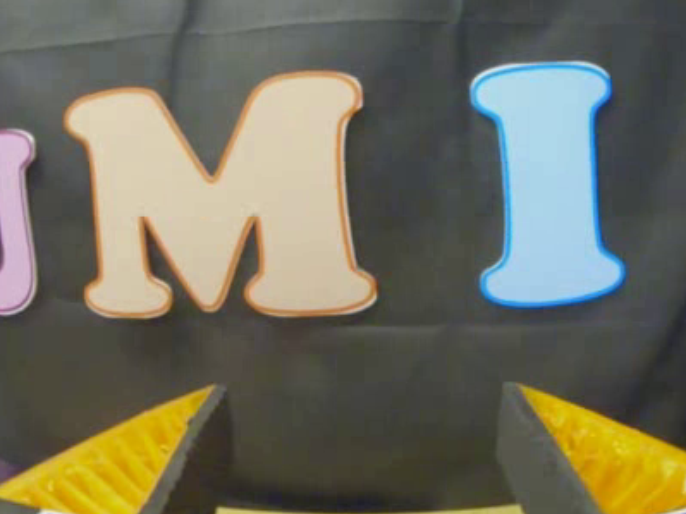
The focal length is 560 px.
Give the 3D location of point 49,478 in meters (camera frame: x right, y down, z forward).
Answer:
(-0.060, 0.055, 0.096)

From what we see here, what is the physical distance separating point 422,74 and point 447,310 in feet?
0.980

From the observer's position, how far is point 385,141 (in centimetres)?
59.5

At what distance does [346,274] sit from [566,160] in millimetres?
280

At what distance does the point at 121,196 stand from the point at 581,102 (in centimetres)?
55.0

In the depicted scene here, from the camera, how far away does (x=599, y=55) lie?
21.51 inches

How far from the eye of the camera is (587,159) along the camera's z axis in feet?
1.851

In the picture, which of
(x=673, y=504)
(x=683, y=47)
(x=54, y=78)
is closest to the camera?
(x=673, y=504)

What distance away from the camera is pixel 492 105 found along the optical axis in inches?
22.49

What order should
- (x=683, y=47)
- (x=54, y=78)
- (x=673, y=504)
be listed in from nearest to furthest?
(x=673, y=504) → (x=683, y=47) → (x=54, y=78)

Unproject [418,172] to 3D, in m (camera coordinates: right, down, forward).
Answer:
(0.081, -0.103, 0.596)

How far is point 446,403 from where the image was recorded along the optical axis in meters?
0.631

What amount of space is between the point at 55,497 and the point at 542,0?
659 mm

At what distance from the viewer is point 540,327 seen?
60.1 cm

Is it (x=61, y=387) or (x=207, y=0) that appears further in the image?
(x=61, y=387)

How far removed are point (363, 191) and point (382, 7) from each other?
0.241 metres

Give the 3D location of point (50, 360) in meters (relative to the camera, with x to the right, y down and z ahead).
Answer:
(-0.408, 0.180, 0.710)

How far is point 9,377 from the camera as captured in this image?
73.0cm

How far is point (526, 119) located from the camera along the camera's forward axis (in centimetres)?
56.8

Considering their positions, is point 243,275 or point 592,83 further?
point 243,275

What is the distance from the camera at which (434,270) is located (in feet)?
1.999

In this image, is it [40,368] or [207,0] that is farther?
[40,368]

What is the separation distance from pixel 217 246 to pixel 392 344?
23.5 cm
